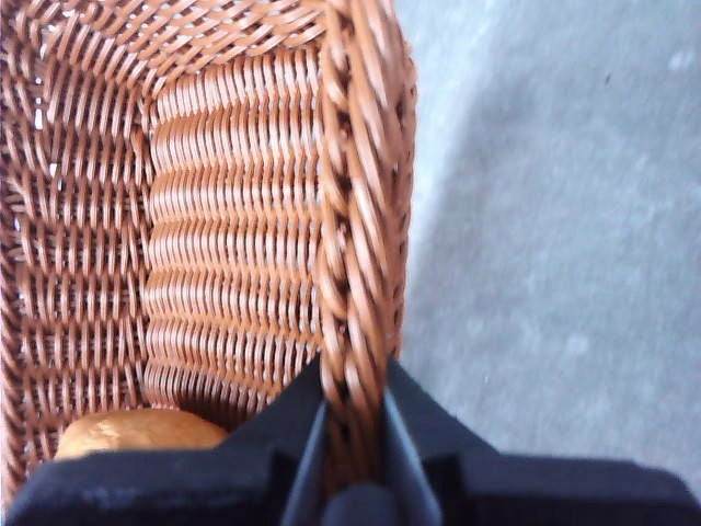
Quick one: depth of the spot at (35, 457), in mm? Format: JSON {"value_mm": 205}
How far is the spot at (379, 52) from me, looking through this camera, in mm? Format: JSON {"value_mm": 95}
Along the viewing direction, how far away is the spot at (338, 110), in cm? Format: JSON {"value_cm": 9.7}
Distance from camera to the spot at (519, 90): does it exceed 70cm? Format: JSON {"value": false}
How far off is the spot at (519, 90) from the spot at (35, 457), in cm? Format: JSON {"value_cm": 36.0}
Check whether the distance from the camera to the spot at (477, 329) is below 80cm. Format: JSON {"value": true}
